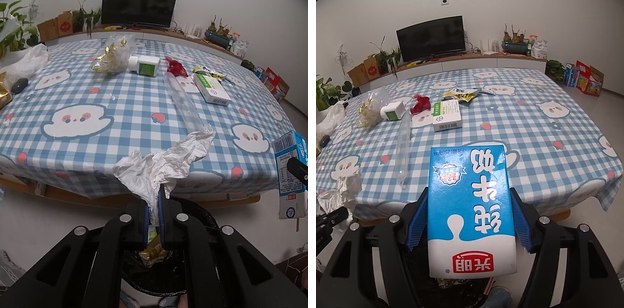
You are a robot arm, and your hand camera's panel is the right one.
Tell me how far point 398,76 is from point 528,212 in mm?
1745

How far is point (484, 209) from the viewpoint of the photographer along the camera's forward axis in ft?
0.32

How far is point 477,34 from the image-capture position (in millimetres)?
1193

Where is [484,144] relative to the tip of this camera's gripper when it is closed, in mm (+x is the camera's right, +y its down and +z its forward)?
(24, -54, 142)

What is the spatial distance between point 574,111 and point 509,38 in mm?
1398

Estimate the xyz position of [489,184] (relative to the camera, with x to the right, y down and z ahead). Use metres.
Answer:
(0.014, 0.023, 0.107)

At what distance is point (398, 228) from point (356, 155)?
0.33m

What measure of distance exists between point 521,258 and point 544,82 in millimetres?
717

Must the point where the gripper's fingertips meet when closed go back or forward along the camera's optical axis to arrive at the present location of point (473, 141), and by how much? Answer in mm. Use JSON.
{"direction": "forward", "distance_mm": 150}

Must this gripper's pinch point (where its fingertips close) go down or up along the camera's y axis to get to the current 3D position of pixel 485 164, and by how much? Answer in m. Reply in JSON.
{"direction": "up", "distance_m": 0.028}

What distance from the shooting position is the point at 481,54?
1.28 metres

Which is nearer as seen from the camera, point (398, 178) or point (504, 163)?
point (504, 163)

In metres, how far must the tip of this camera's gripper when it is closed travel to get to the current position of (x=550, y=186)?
0.14

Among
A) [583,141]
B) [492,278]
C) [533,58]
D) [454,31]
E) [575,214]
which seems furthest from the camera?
[533,58]

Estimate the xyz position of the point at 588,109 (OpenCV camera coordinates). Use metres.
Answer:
(1.324, -0.504, 1.176)

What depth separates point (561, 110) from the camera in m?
0.34

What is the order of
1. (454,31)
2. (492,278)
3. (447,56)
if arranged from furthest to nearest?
(447,56) → (454,31) → (492,278)

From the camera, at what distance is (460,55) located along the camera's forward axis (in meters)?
1.32

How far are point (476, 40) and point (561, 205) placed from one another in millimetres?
1697

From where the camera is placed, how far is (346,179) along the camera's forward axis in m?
0.14

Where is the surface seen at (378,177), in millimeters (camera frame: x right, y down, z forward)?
(-176, 45, 239)

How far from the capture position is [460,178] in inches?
4.31

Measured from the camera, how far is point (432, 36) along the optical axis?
1132 mm

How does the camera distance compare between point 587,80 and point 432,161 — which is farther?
point 587,80

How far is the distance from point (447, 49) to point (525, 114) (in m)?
1.45

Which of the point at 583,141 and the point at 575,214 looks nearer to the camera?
the point at 583,141

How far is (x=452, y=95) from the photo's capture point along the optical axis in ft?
1.24
